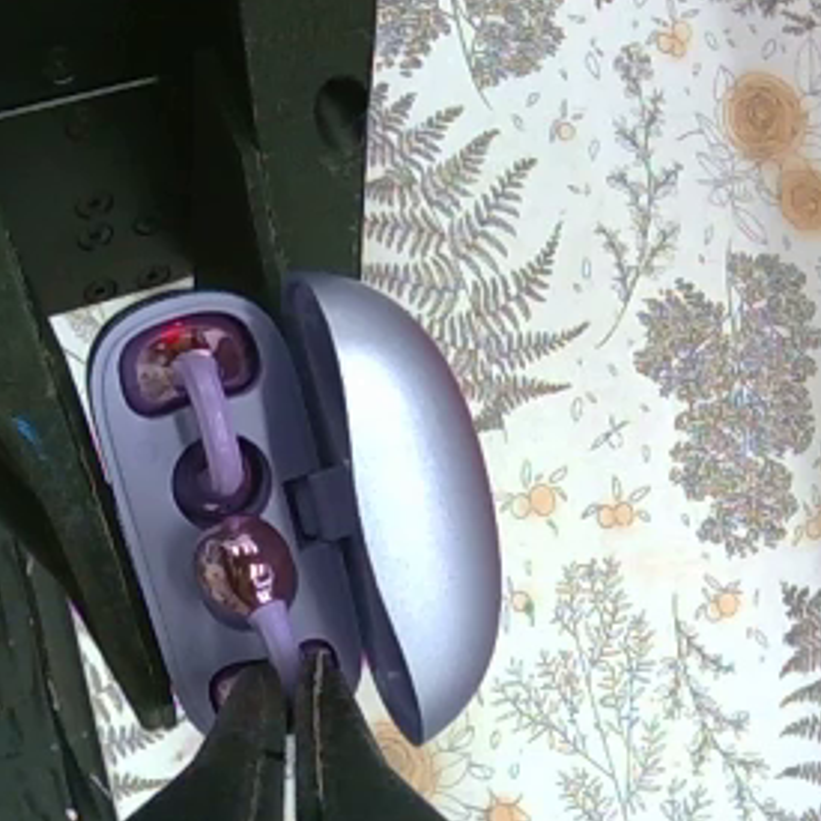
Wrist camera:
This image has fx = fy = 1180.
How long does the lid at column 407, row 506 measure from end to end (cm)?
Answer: 5.7 cm
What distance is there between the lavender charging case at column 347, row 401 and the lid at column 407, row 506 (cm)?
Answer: 1.4 cm
